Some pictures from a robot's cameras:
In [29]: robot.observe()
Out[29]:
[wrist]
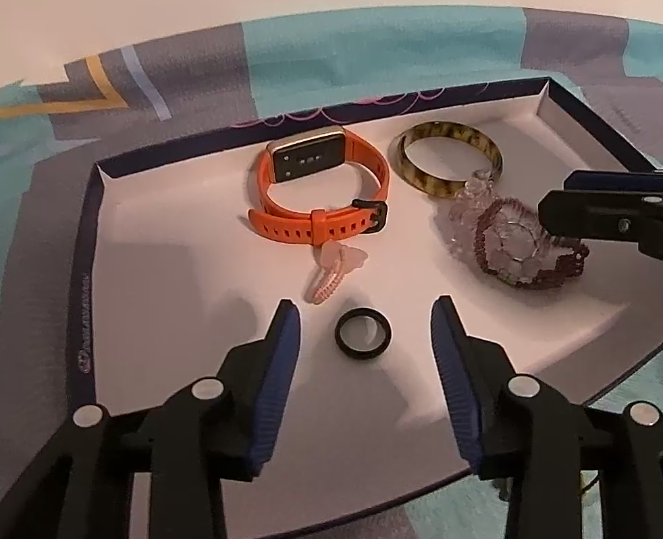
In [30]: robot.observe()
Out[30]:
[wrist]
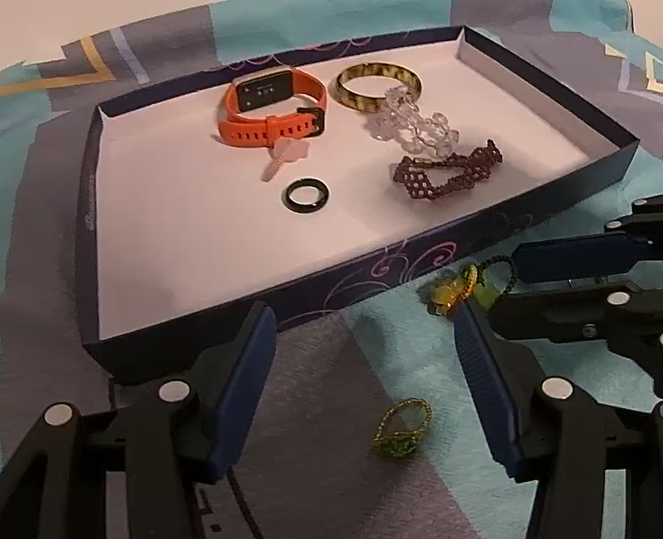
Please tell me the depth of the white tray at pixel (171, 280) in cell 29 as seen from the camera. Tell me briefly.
That's 181 mm.
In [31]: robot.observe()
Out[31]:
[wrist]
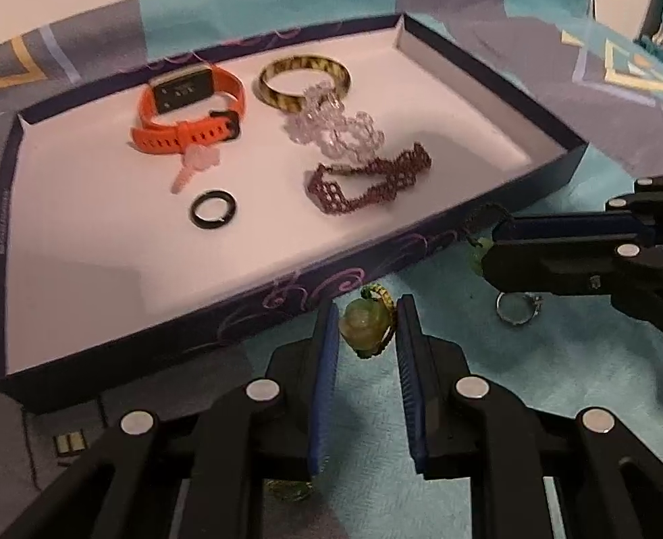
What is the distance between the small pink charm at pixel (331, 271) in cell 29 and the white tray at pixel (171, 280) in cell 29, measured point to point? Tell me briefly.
Best guess: 74 mm.
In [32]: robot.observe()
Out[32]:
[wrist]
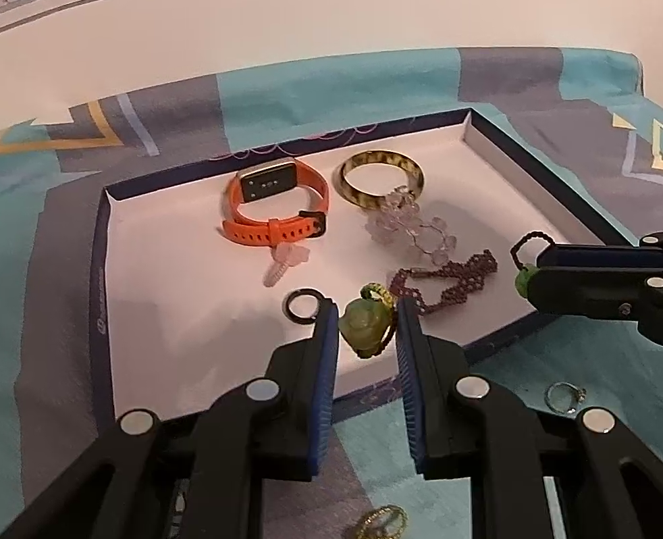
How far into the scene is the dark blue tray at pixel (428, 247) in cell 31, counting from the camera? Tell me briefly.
Approximately 173 mm.
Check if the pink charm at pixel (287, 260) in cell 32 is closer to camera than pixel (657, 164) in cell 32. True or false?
true
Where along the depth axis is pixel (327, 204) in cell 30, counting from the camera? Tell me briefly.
The depth is 205 mm.
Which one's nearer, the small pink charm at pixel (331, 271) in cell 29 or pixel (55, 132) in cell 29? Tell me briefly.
It's the small pink charm at pixel (331, 271) in cell 29.
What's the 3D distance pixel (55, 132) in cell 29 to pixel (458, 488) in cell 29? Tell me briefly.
Just about 350 mm.
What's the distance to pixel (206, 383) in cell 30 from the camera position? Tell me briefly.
Looks like 87 mm.
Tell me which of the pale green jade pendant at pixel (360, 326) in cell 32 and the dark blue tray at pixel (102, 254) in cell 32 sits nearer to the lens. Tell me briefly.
Pretty sure it's the pale green jade pendant.
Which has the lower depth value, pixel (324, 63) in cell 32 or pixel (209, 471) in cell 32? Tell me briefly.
The closer one is pixel (209, 471) in cell 32.
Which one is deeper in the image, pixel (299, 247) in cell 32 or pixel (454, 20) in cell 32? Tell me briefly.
Pixel (454, 20) in cell 32.
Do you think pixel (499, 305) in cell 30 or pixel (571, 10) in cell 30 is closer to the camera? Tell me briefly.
pixel (499, 305) in cell 30
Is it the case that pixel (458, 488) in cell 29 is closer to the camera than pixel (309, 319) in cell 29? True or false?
true
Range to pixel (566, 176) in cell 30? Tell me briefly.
About 172 mm.
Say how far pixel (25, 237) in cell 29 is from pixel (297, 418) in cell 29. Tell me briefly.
About 188 mm apart.
